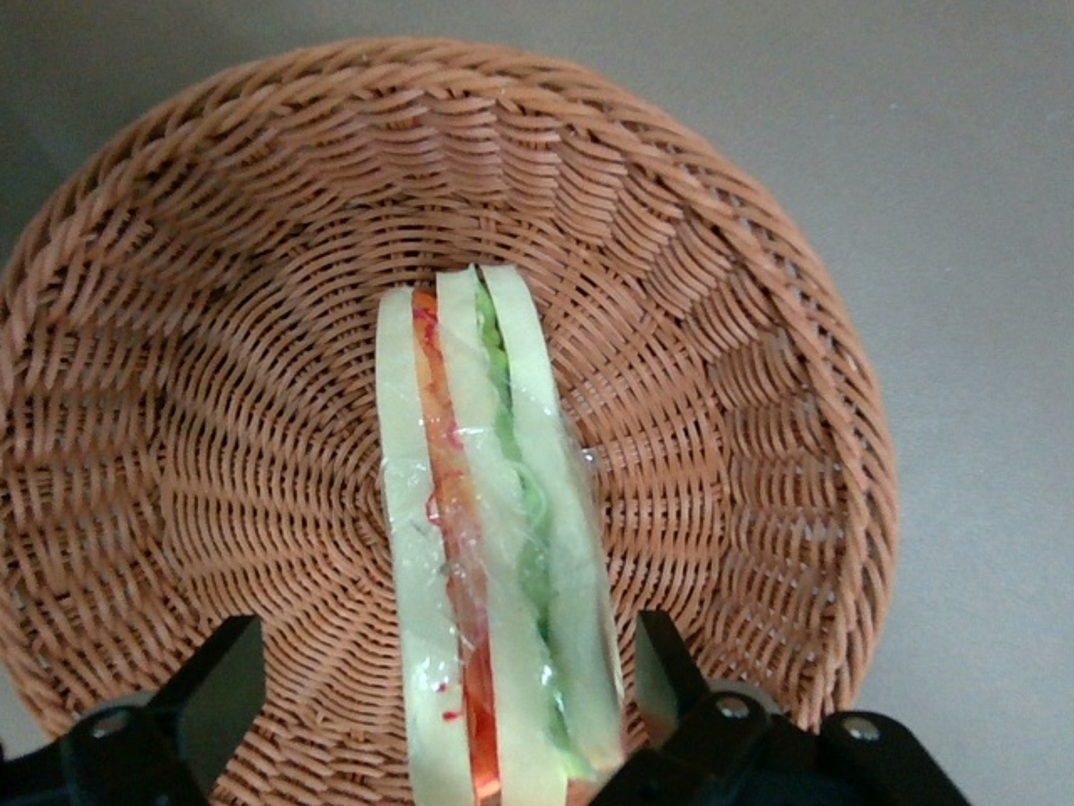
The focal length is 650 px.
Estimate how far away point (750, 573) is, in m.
0.228
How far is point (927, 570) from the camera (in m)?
0.249
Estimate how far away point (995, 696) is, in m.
0.256
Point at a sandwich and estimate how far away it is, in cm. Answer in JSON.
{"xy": [489, 506], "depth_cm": 15.7}
